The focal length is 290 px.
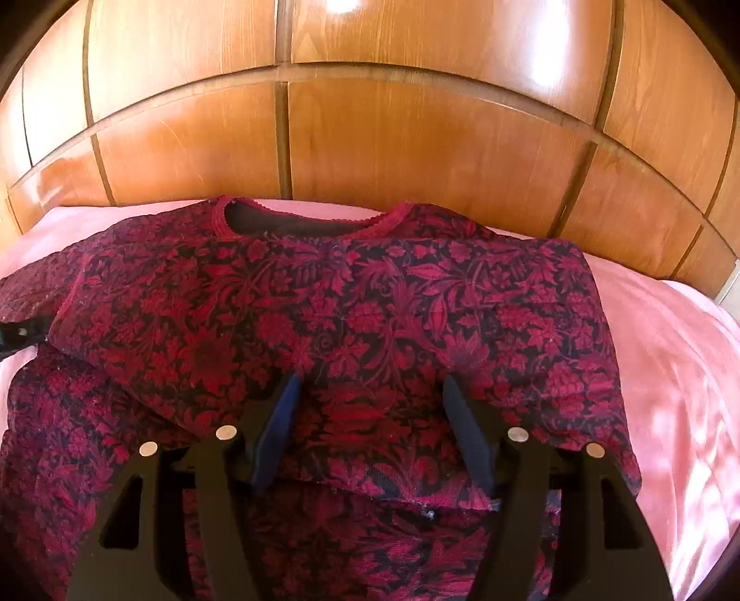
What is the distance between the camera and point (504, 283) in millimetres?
146

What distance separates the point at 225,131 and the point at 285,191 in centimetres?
11.5

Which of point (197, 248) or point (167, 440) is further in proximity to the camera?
point (197, 248)

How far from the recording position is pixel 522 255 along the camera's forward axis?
155 mm

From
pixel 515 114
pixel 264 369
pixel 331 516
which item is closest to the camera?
pixel 331 516

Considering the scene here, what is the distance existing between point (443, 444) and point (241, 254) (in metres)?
0.146

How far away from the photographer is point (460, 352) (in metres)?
0.128

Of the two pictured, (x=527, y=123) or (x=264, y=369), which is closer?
(x=264, y=369)

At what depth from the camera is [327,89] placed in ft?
0.760

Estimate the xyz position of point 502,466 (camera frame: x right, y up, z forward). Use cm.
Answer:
(3.9, -4.5, 6.7)

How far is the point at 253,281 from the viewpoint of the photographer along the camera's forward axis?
0.147 meters

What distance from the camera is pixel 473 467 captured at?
7.9 centimetres

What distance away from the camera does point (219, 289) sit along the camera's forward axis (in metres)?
0.143

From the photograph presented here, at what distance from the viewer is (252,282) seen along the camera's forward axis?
0.147 metres

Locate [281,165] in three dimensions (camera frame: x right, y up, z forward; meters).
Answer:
(-0.105, 0.172, 0.298)

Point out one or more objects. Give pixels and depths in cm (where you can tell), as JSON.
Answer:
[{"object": "glossy wooden headboard", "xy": [394, 138], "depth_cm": 27.3}, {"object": "pink bed sheet", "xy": [685, 370]}, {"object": "dark red floral garment", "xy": [350, 324], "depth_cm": 13.7}]

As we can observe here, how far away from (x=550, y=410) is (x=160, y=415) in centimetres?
18.9

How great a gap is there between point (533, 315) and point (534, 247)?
51 millimetres
